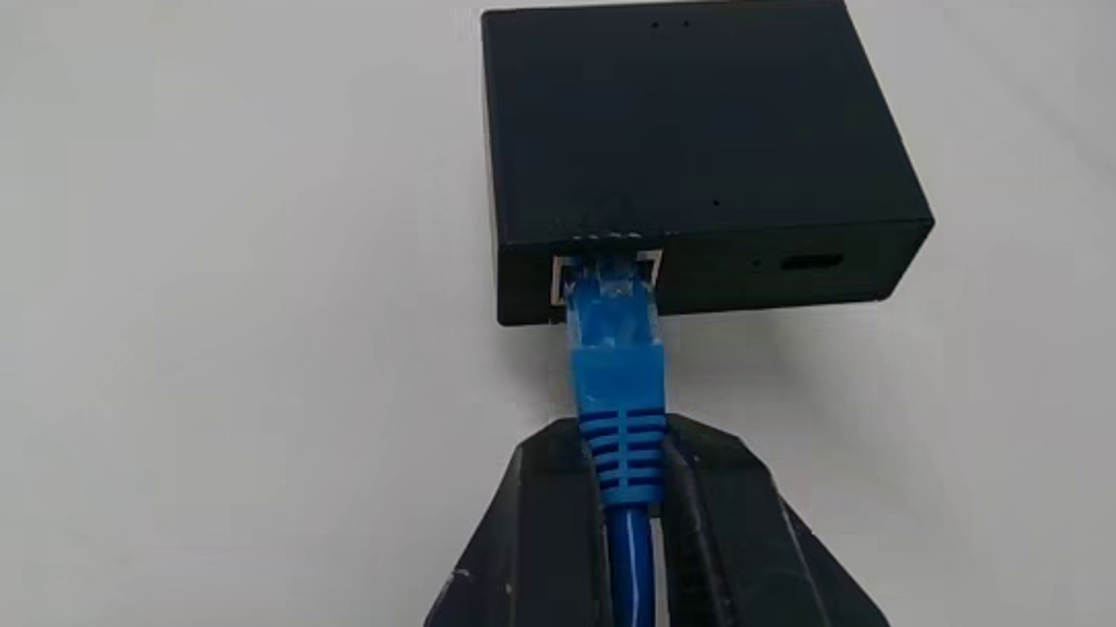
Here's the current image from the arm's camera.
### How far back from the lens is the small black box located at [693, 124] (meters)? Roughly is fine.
0.11 m

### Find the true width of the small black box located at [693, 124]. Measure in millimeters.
55 mm

